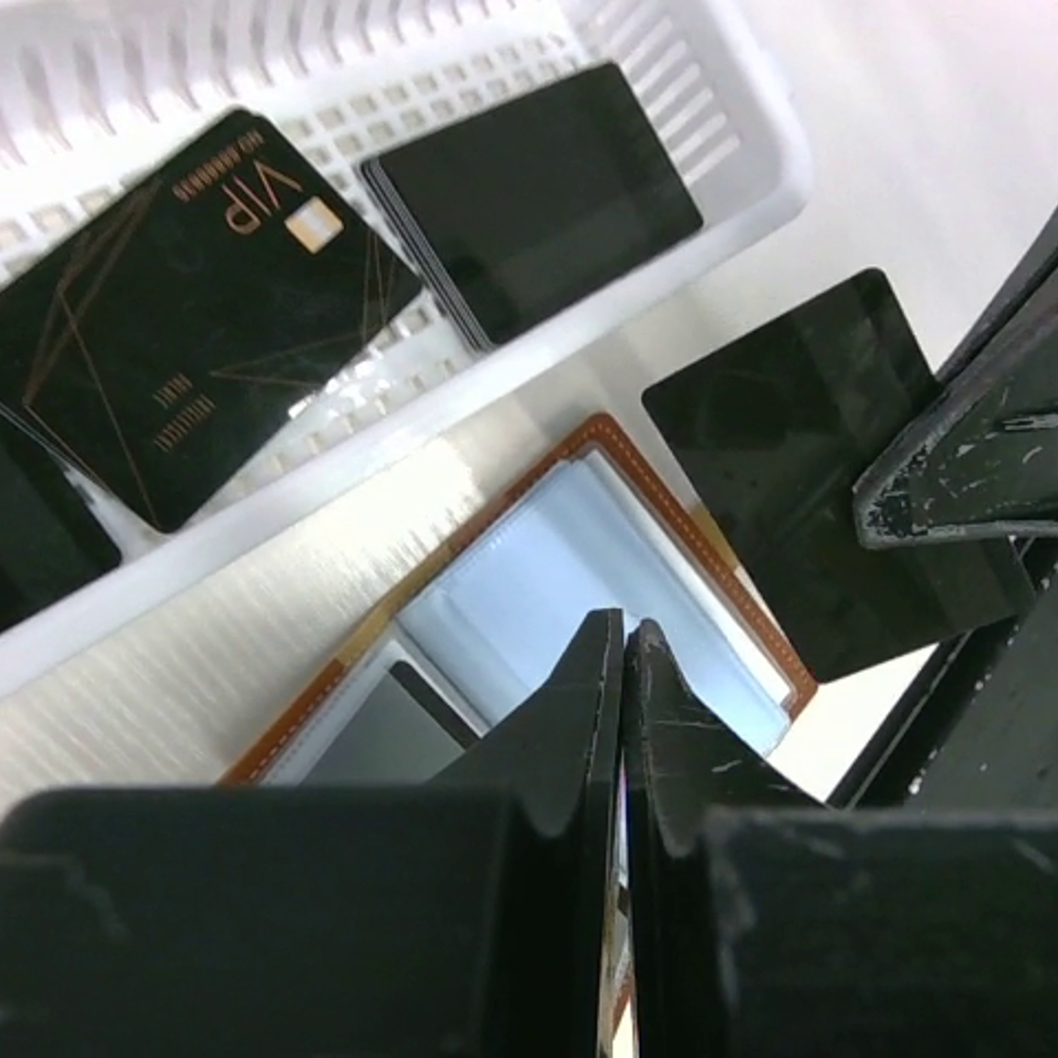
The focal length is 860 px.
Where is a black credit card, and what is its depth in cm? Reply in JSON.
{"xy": [159, 342], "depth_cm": 18.0}
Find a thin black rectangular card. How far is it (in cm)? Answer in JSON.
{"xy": [776, 419], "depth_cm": 17.7}
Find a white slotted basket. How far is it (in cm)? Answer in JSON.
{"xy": [38, 104], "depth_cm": 17.3}
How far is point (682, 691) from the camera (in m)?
0.108
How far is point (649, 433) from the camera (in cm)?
24.5
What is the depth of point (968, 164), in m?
0.333
